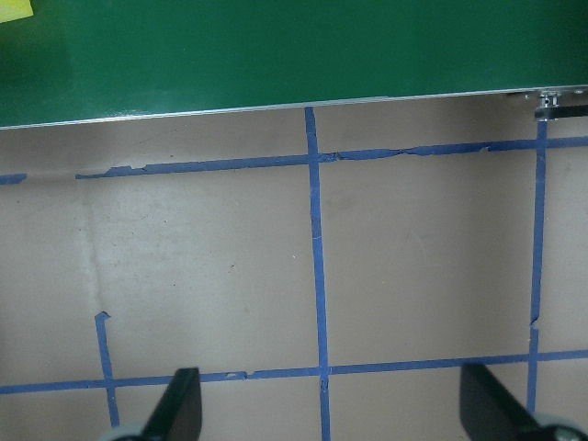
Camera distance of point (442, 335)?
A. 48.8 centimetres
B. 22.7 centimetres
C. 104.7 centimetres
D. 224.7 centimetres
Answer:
A.
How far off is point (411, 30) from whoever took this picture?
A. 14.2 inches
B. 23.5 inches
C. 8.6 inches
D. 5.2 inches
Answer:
A.
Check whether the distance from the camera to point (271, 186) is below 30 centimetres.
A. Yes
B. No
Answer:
B.
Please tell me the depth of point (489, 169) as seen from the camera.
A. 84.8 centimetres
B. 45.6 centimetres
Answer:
B.
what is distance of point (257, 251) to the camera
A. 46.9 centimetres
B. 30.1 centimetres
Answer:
A.
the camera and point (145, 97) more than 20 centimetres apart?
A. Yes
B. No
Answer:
A.
